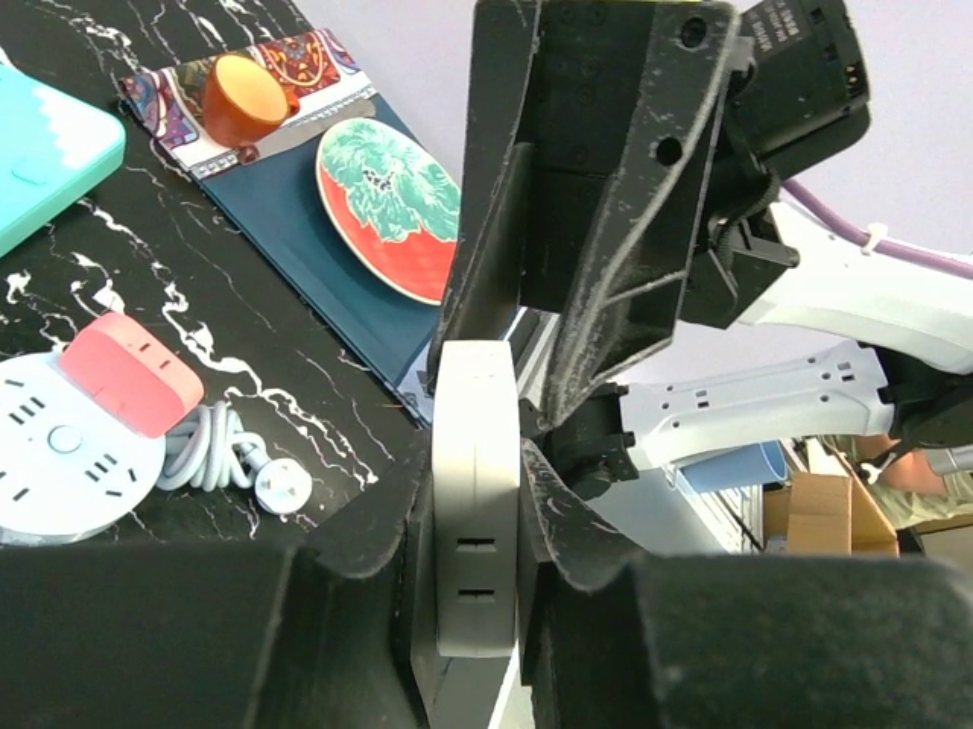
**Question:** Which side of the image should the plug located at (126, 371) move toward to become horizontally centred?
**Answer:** Right.

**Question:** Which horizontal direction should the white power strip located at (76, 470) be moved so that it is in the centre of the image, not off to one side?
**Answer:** Right.

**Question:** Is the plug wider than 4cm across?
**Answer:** Yes.

